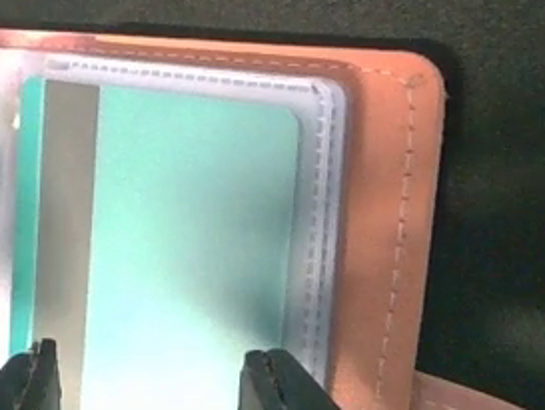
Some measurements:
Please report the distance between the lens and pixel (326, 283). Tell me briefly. Roughly 11.0 cm from the viewpoint.
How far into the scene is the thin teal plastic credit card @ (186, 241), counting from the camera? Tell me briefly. About 11.9 cm from the camera.
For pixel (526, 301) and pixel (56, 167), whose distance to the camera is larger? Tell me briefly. Pixel (56, 167) is the farther one.
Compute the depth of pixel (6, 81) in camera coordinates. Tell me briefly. The depth is 13.5 cm.
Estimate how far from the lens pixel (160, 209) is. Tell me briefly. I'd estimate 12.1 cm.
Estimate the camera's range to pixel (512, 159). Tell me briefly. The depth is 10.1 cm.
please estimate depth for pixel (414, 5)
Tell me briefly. Approximately 10.4 cm.
